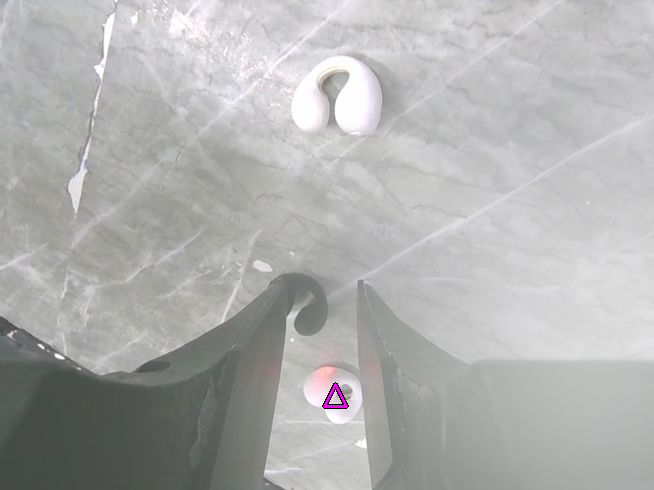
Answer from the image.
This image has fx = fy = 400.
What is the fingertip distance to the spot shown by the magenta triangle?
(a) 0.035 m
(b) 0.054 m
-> b
